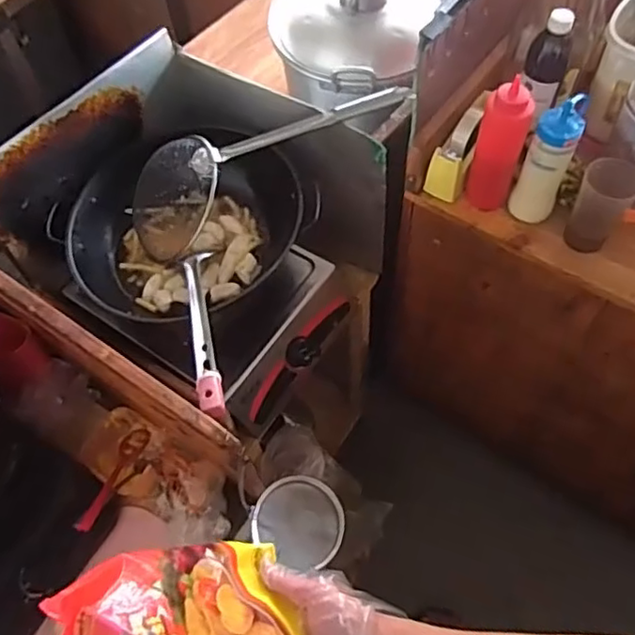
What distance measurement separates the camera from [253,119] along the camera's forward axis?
1.14m

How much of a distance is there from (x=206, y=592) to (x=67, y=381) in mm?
524

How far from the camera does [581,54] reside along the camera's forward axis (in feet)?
3.08

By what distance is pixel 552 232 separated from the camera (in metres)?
0.94

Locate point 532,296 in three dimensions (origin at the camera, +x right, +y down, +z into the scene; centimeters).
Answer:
(35.6, -3.5, 102.4)

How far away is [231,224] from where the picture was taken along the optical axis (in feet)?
3.06

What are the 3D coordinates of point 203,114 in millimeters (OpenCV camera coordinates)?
(-210, -374, 1137)

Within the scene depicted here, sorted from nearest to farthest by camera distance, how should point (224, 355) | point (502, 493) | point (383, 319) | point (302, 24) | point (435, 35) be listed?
1. point (435, 35)
2. point (224, 355)
3. point (302, 24)
4. point (383, 319)
5. point (502, 493)

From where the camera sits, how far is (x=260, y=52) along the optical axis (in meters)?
1.33

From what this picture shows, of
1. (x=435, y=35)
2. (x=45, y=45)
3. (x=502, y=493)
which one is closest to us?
(x=435, y=35)

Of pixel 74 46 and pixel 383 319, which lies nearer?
pixel 383 319

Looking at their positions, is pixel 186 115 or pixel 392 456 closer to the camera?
pixel 186 115

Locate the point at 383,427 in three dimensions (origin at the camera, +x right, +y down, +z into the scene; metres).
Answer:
(0.172, 0.287, 1.609)

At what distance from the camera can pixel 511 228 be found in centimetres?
96.4

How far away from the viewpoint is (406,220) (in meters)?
1.07

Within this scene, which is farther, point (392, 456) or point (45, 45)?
point (45, 45)

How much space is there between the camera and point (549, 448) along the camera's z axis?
4.459 feet

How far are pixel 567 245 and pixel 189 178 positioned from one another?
563 millimetres

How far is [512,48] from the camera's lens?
3.305ft

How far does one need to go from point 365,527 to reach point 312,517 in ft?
1.50

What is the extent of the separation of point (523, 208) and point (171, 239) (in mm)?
536

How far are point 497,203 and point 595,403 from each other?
0.45m

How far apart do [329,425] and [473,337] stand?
469mm
